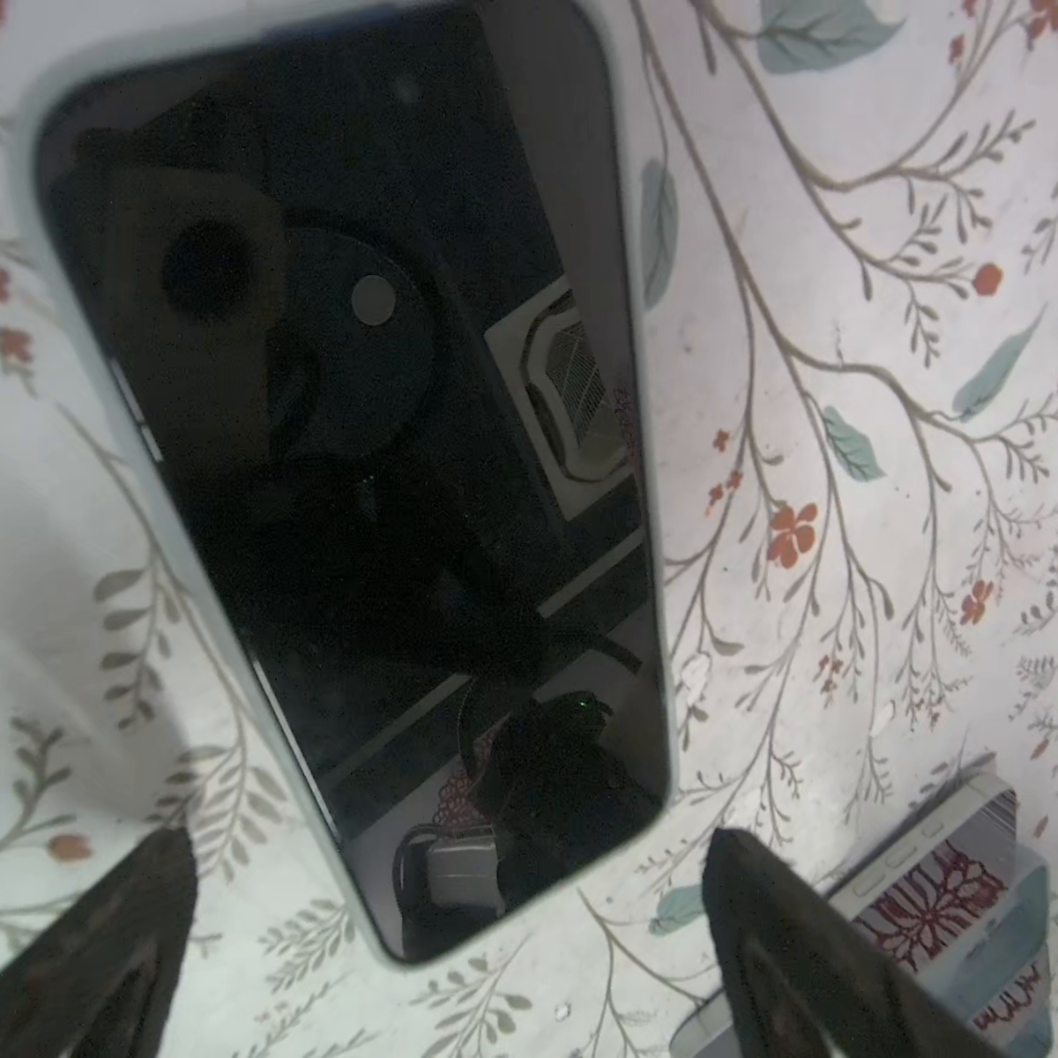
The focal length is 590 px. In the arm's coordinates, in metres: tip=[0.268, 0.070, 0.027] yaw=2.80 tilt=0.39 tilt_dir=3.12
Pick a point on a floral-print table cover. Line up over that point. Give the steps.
Floral-print table cover: pixel (990, 229)
Where the gripper would land: (422, 773)
Error right in the image ≈ 0.125 m
Error up in the image ≈ 0.091 m
Image right, in the arm's axes = (cos(yaw), sin(yaw)) = (cos(2.80), sin(2.80)) = (-0.942, 0.335)
Image up, in the arm's axes = (-sin(yaw), cos(yaw)) = (-0.335, -0.942)
Move = error right * image right + error up * image up = 0.125 * (-0.942, 0.335) + 0.091 * (-0.335, -0.942) = (-0.148, -0.044) m
New position = tip + move = (0.268, 0.070) + (-0.148, -0.044) = (0.120, 0.026) m
Distance to move = sqrt((-0.148)^2 + (-0.044)^2) = 0.154 m
Lined up before the move (within 0.02 m)? 0.154 >= 0.02, so no
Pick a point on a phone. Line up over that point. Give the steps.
Phone: pixel (332, 233)
Where the gripper would land: (422, 773)
Error right in the image ≈ -0.011 m
Error up in the image ≈ 0.087 m
Image right, in the arm's axes = (cos(yaw), sin(yaw)) = (cos(2.80), sin(2.80)) = (-0.942, 0.335)
Image up, in the arm's axes = (-sin(yaw), cos(yaw)) = (-0.335, -0.942)
Move = error right * image right + error up * image up = -0.011 * (-0.942, 0.335) + 0.087 * (-0.335, -0.942) = (-0.019, -0.086) m
New position = tip + move = (0.268, 0.070) + (-0.019, -0.086) = (0.249, -0.016) m
Distance to move = sqrt((-0.019)^2 + (-0.086)^2) = 0.088 m
Lined up before the move (within 0.02 m)? 0.088 >= 0.02, so no
